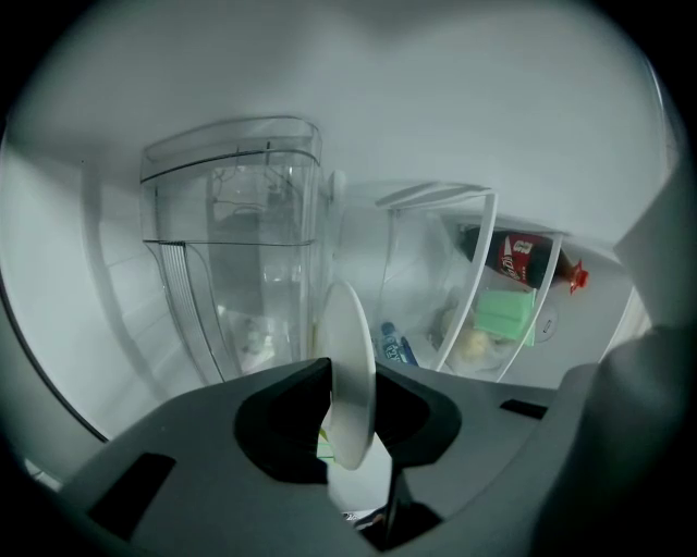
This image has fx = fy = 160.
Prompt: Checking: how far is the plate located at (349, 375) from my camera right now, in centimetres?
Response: 9.4 centimetres.

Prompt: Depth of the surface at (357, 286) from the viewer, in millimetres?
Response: 435 millimetres.

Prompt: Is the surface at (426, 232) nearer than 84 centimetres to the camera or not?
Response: Yes.

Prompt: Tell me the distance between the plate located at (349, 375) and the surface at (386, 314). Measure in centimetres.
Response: 39.9 centimetres.

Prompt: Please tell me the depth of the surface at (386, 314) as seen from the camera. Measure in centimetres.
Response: 47.3 centimetres.

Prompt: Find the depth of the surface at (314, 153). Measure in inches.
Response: 3.4 inches.

